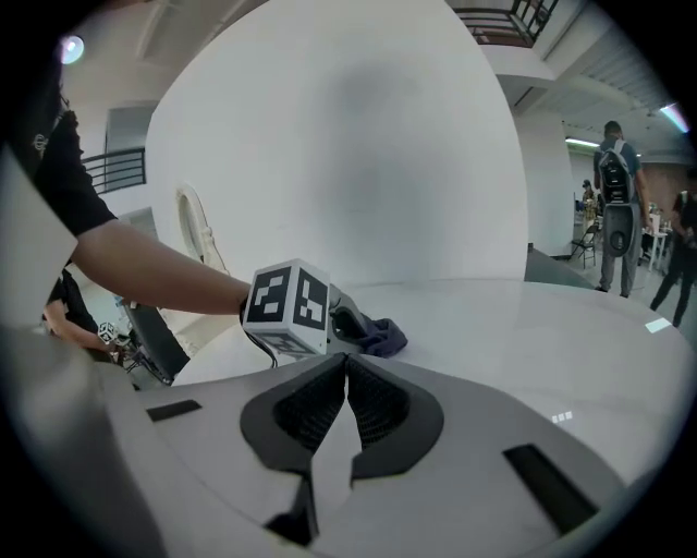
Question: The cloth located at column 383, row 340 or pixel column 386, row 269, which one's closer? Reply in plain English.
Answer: Of the two, pixel column 386, row 269 and the cloth located at column 383, row 340, the one nearest the camera is the cloth located at column 383, row 340.

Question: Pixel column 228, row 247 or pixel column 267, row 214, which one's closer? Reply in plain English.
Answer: Of the two, pixel column 267, row 214 and pixel column 228, row 247, the one nearest the camera is pixel column 267, row 214.

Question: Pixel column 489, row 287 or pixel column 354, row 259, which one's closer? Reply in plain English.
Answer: Of the two, pixel column 354, row 259 and pixel column 489, row 287, the one nearest the camera is pixel column 489, row 287.

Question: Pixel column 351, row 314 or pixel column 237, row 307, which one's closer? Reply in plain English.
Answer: Of the two, pixel column 237, row 307 and pixel column 351, row 314, the one nearest the camera is pixel column 237, row 307.

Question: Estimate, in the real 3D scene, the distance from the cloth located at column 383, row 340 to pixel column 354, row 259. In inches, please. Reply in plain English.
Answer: Straight-line distance, the cloth located at column 383, row 340 to pixel column 354, row 259: 12.8 inches.

